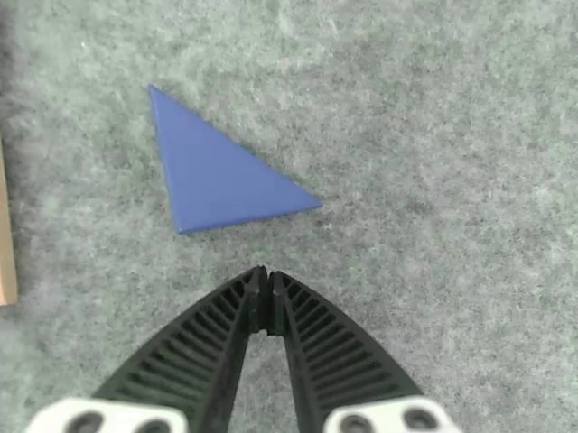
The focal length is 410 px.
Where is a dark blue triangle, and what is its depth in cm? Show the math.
Pixel: (212, 176)
Edge pixels: (177, 229), (236, 143)
Size in pixels = √((236 - 177)² + (229 - 143)²) = 104 px
Real size ≈ 3.3 cm
Distance = focal length · real size / size in pixels = 410 · 3.3 / 104 = 13.0 cm
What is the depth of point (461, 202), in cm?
15.2
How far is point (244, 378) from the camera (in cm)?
13.2
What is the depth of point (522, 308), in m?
0.152
